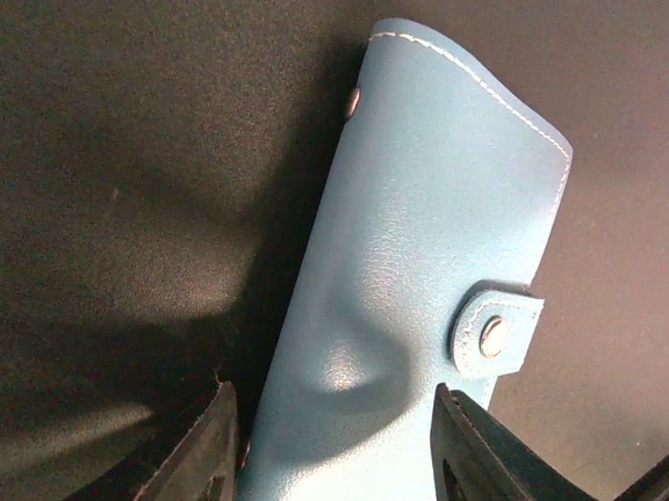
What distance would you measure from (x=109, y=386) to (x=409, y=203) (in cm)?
6.6

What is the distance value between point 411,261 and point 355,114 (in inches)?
1.23

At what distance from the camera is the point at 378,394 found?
98mm

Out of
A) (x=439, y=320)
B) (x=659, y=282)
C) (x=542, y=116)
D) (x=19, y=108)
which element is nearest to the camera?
(x=19, y=108)

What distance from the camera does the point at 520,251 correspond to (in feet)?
0.382

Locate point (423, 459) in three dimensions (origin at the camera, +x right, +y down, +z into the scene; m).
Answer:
(0.022, 0.052, 0.113)

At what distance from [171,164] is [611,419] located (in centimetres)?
25.6

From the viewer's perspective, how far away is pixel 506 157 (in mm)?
104

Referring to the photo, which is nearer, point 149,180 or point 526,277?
point 149,180

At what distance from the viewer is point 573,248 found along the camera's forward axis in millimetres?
165

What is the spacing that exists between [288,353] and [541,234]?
0.251 ft

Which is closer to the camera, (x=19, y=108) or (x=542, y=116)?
(x=19, y=108)

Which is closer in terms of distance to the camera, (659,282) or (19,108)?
(19,108)

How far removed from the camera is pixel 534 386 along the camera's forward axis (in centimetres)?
17.6

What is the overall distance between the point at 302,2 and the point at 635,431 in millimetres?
299

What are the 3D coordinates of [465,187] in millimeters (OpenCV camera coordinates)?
(28, -14, 98)

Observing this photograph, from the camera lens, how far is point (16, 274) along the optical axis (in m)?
0.070

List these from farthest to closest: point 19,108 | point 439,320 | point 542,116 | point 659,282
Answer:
1. point 659,282
2. point 542,116
3. point 439,320
4. point 19,108

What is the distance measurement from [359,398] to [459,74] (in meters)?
0.068

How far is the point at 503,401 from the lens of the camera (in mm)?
166

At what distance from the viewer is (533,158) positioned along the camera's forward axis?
0.365 feet

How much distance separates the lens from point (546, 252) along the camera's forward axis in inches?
6.11

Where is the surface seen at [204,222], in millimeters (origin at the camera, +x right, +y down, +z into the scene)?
(-24, -5, 85)
